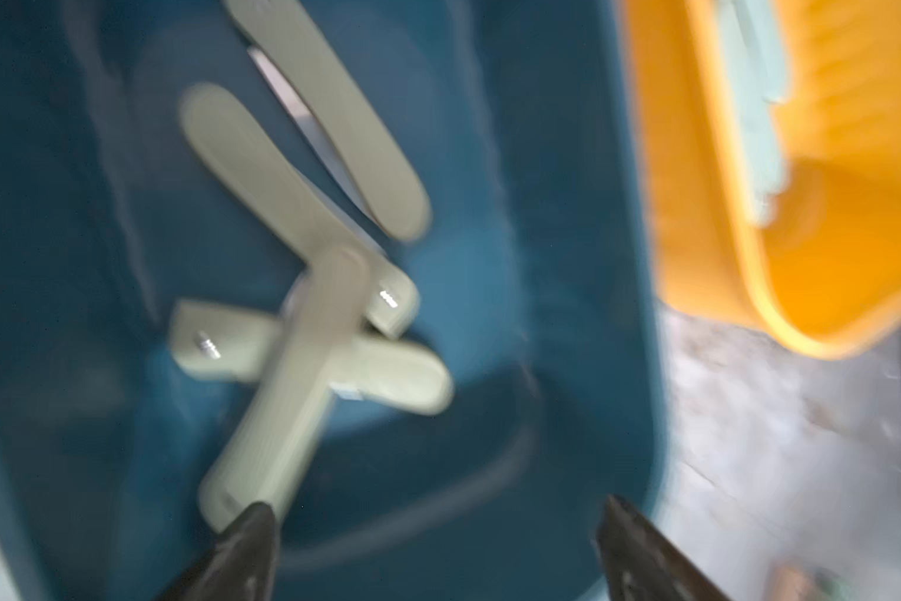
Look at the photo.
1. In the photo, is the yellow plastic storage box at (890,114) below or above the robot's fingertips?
In the photo, the yellow plastic storage box at (890,114) is above the robot's fingertips.
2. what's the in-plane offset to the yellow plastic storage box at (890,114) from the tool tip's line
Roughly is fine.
Roughly 22 centimeters right and 7 centimeters up.
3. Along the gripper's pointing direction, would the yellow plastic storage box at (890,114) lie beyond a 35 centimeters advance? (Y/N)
N
